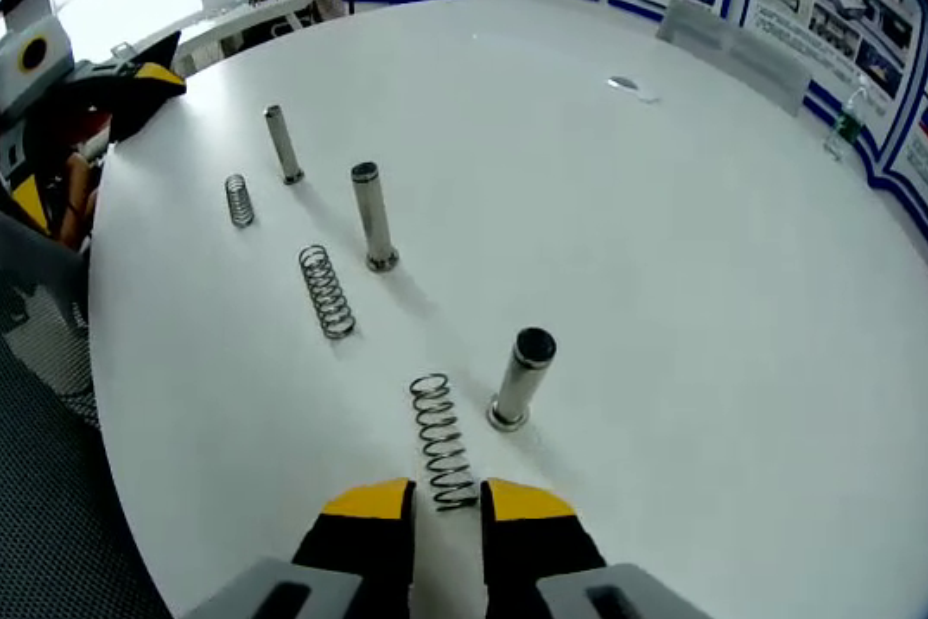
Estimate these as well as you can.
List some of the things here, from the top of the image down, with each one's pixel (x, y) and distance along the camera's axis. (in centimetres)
- silver metal pin: [292, 173]; 22.5 cm
- metal coil spring: [241, 210]; 20.8 cm
- silver metal pin: [381, 253]; 17.4 cm
- metal coil spring: [336, 319]; 16.7 cm
- silver metal pin: [534, 350]; 9.2 cm
- metal coil spring: [455, 486]; 12.4 cm

